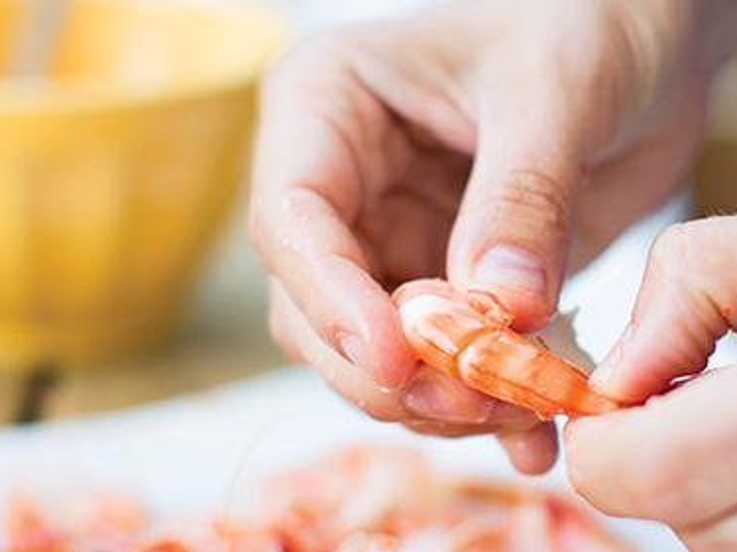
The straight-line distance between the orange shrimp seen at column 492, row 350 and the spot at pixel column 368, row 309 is 35 mm.
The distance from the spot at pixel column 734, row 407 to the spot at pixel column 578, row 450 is 39 mm.
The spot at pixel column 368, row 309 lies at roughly 403 mm from the camera.
